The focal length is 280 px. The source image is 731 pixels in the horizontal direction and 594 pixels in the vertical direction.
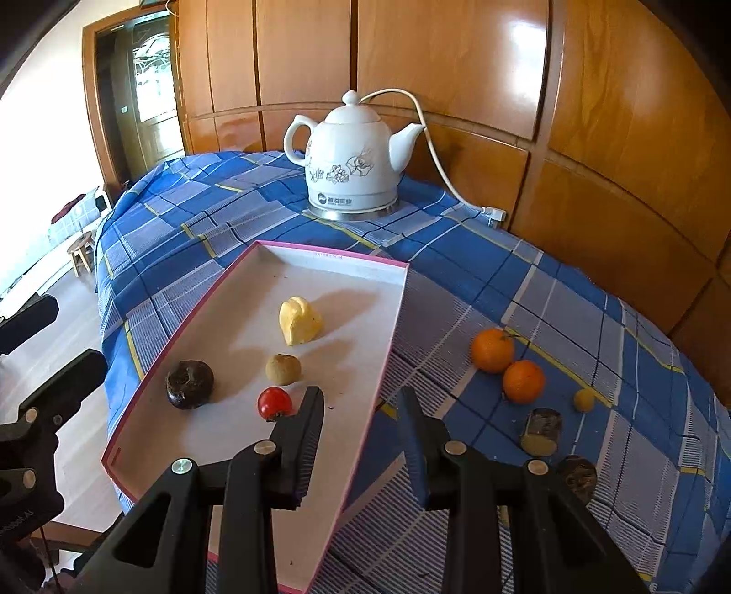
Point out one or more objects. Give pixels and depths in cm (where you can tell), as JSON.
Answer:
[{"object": "dark round fruit", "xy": [188, 384], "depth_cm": 19.2}, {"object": "white ceramic electric kettle", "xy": [350, 158], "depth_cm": 34.1}, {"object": "small yellow fruit", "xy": [584, 400], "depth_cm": 20.2}, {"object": "pink-rimmed white tray", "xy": [393, 320]}, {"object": "brown kiwi", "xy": [283, 368], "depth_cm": 21.0}, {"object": "red tomato", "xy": [274, 403], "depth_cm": 18.9}]

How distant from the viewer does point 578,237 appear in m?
0.347

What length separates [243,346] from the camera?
0.248 m

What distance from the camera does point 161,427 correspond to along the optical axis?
0.187 metres

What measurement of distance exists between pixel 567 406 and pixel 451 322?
0.154 m

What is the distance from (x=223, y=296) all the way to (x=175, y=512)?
262mm

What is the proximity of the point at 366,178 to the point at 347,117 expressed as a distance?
100 mm

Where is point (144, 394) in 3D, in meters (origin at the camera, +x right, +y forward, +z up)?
(-0.186, 0.184, -0.065)

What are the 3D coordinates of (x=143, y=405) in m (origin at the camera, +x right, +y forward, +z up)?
(-0.188, 0.182, -0.074)

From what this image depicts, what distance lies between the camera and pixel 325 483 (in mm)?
172

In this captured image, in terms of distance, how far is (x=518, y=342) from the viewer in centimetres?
26.5

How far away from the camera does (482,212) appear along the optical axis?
416mm

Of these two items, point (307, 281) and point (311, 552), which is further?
point (307, 281)

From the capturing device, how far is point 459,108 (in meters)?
0.354

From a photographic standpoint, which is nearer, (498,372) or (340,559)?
(340,559)

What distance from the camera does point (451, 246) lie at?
14.34 inches

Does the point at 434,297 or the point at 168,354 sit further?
the point at 434,297

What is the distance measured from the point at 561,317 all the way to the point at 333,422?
0.982ft
